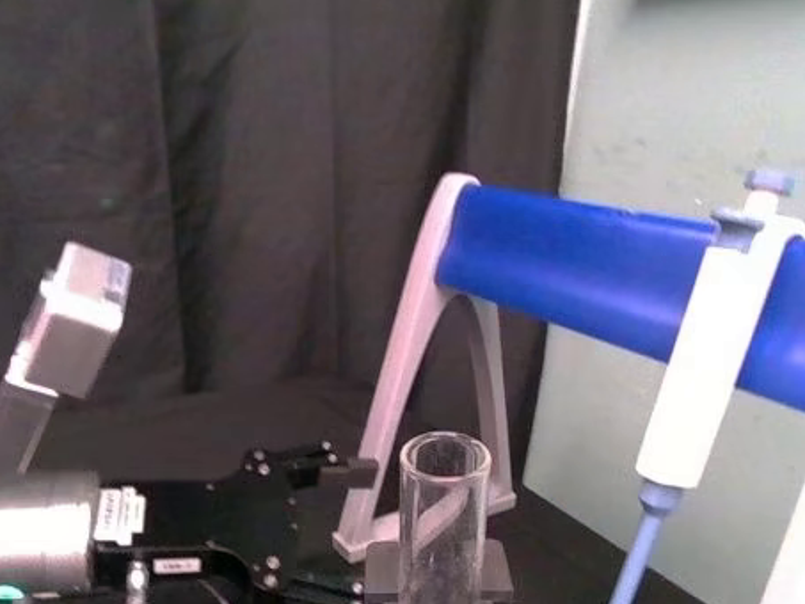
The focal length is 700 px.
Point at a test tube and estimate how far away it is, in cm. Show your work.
Pixel: (443, 505)
Endpoints: (400, 568), (480, 570)
Span in the image = √((480 - 400)² + (570 - 568)²) = 80 px
Actual span ≈ 1.6 cm
Depth = focal length · actual span / span in the image = 700 · 1.6 / 80 = 14.0 cm
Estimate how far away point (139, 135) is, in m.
0.684
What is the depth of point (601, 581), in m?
0.520
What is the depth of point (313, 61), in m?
0.752
